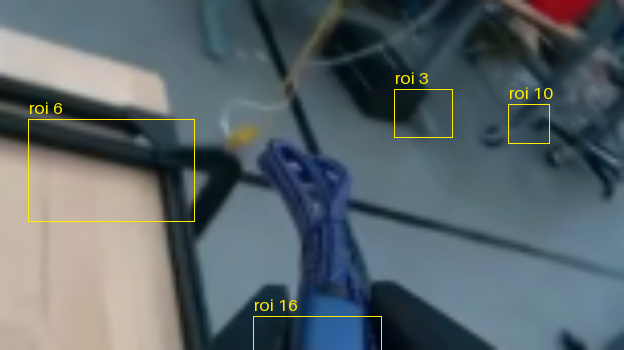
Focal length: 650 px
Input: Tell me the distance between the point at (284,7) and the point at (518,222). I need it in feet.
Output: 5 feet
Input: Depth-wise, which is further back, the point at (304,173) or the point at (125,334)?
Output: The point at (125,334) is the farther one.
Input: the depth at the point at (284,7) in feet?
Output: Approximately 12 feet.
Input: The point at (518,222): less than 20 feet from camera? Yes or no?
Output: yes
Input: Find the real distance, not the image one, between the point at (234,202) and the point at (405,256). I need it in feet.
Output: Roughly 2 feet.
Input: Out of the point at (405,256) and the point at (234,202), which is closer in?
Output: The point at (234,202).
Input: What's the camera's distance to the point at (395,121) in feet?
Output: The camera is 11 feet from the point at (395,121).
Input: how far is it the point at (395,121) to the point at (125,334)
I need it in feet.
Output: The distance is about 9 feet.
